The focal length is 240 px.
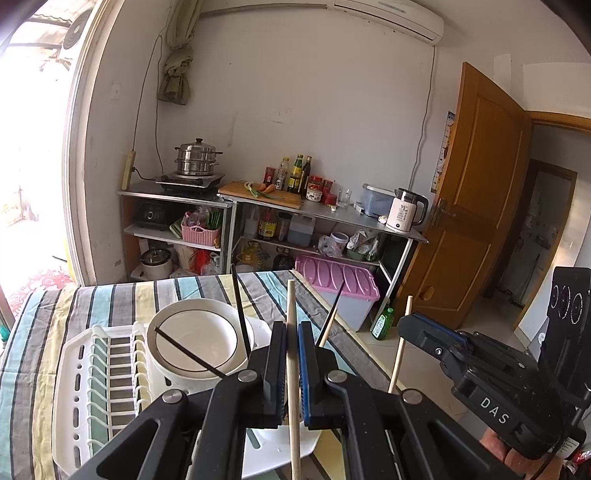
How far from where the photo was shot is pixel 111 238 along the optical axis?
1.171 meters

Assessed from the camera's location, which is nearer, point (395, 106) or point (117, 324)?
point (117, 324)

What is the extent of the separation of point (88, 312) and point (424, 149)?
199.1cm

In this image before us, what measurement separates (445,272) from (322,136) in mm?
1264

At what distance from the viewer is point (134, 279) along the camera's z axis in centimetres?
139.7

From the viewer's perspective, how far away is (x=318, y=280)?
141.9 cm

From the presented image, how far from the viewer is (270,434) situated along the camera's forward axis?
0.223 meters

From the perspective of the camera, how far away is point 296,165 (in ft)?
5.071

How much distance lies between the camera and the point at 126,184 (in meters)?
1.167

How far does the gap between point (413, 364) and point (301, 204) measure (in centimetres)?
125.3

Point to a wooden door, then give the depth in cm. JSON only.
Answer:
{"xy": [478, 194], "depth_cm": 125.3}

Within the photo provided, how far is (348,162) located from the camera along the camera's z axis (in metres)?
1.585

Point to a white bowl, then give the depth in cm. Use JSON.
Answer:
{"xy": [195, 344], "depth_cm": 31.0}

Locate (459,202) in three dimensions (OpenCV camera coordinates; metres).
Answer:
(1.041, -0.267, 1.279)

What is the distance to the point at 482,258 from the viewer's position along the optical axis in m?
1.445

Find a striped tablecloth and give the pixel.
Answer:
(39, 325)

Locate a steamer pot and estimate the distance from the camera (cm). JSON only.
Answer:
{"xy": [197, 157], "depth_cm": 127.2}

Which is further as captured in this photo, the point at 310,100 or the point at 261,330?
the point at 310,100

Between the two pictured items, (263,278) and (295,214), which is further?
(295,214)

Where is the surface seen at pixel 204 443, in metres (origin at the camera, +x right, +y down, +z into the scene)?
(-0.023, 0.051, 0.042)

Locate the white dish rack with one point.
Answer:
(79,388)

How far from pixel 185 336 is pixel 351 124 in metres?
1.598

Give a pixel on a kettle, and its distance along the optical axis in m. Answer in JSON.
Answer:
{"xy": [407, 209], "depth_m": 1.229}
